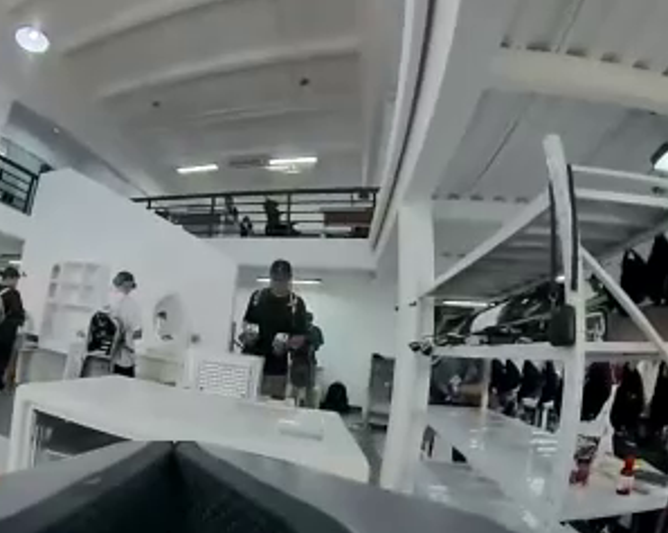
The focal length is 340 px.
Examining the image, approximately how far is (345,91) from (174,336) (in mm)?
5359

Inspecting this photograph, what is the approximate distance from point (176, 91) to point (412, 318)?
19.026 ft

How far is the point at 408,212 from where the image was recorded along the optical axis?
10.170ft

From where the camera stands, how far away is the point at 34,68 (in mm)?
3733

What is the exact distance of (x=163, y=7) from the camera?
4.00 meters

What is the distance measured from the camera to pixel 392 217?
3681 mm

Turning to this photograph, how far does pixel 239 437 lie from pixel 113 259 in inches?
174.07

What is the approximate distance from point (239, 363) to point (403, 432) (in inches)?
62.58

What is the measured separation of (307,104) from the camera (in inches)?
257.01

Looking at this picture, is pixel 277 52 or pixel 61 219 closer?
pixel 61 219

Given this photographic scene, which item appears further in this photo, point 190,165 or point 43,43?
point 190,165

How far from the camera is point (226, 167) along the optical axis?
26.888 feet

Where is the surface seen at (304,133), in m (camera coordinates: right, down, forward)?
(-0.508, -2.889, 7.376)

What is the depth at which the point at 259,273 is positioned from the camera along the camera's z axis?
200.85 inches

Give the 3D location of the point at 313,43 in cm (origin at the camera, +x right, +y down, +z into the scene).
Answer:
(-7.9, -364.7, 526.3)

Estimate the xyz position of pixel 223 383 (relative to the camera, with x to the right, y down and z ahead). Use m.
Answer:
(-0.571, 0.656, 1.760)

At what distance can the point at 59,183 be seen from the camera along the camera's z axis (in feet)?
13.22

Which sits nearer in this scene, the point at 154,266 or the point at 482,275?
the point at 482,275

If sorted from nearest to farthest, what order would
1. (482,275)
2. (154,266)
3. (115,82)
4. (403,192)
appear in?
(482,275), (403,192), (154,266), (115,82)

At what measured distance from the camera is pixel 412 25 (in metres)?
1.65

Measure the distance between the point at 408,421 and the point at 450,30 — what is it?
2.54 metres

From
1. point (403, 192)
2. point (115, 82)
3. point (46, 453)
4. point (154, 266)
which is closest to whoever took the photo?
point (46, 453)

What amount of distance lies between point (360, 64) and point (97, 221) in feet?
16.60
